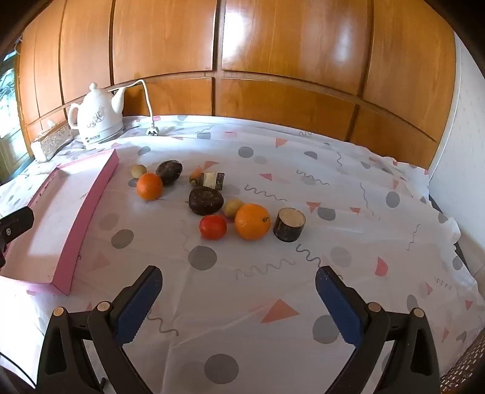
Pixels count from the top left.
The orange seen at [251, 220] is roughly 3.9 centimetres across.
